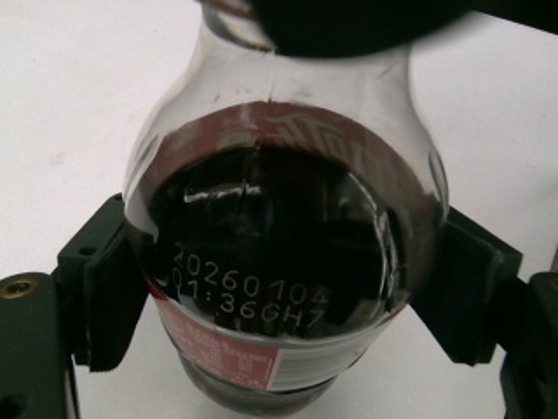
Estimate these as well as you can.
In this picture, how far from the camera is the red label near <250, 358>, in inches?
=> The camera is 3.1 inches from the red label near <250, 358>.
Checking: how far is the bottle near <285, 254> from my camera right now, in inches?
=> Around 2.7 inches.
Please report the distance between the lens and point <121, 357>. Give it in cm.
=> It's about 8.1 centimetres away.
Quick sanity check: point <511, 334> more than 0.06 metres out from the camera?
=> Yes
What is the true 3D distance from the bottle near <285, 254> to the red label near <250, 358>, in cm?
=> Roughly 2.7 centimetres.
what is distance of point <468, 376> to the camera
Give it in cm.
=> I'd say 18.6 centimetres.
